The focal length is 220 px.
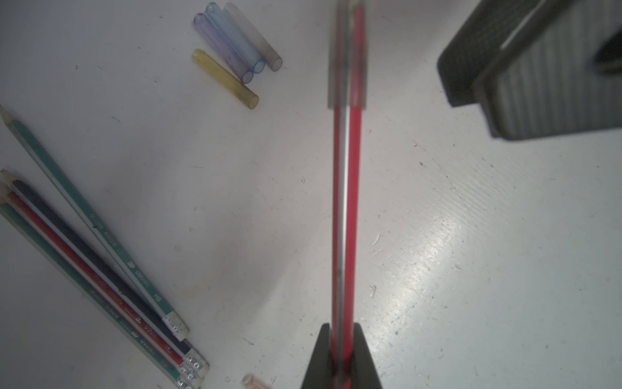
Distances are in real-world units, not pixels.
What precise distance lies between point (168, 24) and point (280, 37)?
0.077 meters

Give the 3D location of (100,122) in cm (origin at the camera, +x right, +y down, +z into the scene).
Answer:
(-15.8, -5.6, 15.0)

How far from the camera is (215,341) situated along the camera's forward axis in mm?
158

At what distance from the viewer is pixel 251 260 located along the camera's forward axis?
159 mm

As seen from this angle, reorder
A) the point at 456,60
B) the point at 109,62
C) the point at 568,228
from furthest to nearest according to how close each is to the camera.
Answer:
1. the point at 568,228
2. the point at 109,62
3. the point at 456,60

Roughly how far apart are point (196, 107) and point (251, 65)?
0.157 ft

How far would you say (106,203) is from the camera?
151 millimetres

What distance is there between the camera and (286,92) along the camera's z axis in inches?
6.22

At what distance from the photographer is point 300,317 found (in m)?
0.162

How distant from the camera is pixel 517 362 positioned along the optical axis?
0.573 ft

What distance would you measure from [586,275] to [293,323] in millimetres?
241

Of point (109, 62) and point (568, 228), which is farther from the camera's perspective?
point (568, 228)

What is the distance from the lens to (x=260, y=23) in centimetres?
15.6

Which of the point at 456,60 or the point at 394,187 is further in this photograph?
the point at 394,187

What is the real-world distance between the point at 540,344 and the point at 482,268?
0.258 feet

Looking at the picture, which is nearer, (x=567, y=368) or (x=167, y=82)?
(x=167, y=82)

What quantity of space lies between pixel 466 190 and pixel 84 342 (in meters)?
0.296

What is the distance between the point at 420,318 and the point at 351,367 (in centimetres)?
11.4

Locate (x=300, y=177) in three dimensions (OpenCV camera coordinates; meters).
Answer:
(-0.021, -0.022, 0.160)

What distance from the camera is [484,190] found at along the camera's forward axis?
0.170m

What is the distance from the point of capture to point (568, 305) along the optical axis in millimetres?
177

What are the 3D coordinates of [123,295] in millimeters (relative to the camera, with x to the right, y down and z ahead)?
(-145, 56, 152)

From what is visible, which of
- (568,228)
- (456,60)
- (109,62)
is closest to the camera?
(456,60)
